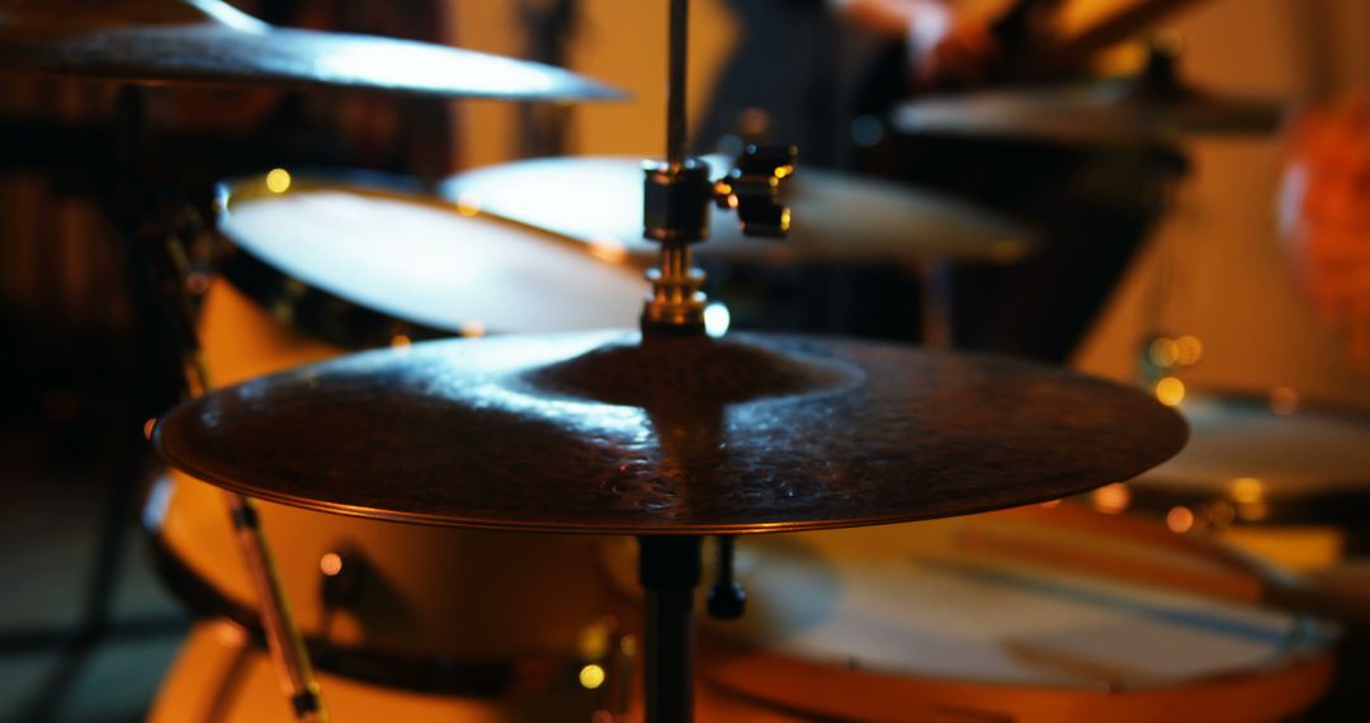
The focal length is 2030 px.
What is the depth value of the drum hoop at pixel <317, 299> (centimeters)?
about 112.5 centimeters
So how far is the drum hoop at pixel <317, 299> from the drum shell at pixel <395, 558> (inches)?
about 5.9 inches
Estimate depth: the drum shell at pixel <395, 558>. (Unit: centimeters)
about 112.9 centimeters
